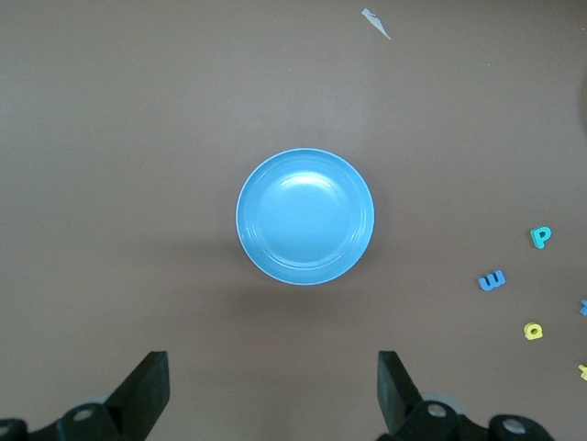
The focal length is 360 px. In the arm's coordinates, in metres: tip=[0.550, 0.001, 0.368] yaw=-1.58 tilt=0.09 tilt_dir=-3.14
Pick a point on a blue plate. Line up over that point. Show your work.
Blue plate: at (305, 216)
Going straight down, the gripper lands at: (289, 223)
Error right in the image: about 0.025 m
Error up in the image: about 0.010 m
Image right, in the arm's axes = (cos(yaw), sin(yaw)) = (cos(-1.58), sin(-1.58)) = (-0.009, -1.000)
Image up, in the arm's axes = (-sin(yaw), cos(yaw)) = (1.000, -0.009)
Move = error right * image right + error up * image up = 0.025 * (-0.009, -1.000) + 0.010 * (1.000, -0.009) = (0.010, -0.025) m
Target = tip + move = (0.550, 0.001) + (0.010, -0.025) = (0.560, -0.024) m
Length of the move = sqrt(0.010^2 + (-0.025)^2) = 0.027 m
Lined up to begin with (within 0.02 m)? 0.027 >= 0.02, so no
